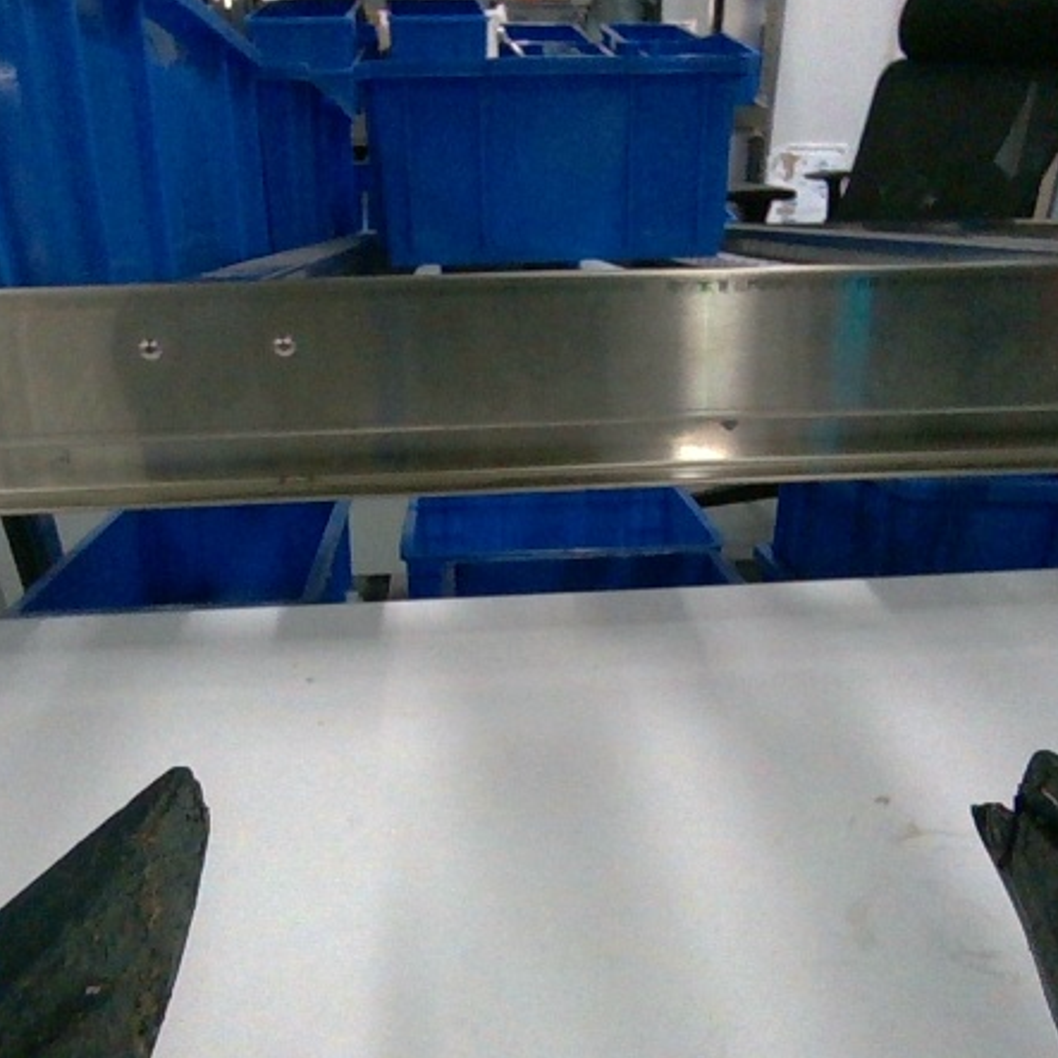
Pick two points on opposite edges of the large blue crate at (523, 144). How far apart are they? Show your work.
True size ≈ 31.1 cm
Edges: (370, 148), (728, 140)
Size in the image = √((728 - 370)² + (148 - 140)²) = 358 px
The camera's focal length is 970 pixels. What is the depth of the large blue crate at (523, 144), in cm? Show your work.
Distance from the camera = focal length · true size / size in the image = 970 · 31.1 / 358 = 84.3 cm
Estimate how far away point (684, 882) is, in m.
0.359
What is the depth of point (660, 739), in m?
0.431
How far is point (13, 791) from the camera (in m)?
0.406
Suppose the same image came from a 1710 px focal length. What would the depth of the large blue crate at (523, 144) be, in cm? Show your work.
Distance from the camera = focal length · true size / size in the image = 1710 · 31.1 / 358 = 148.6 cm
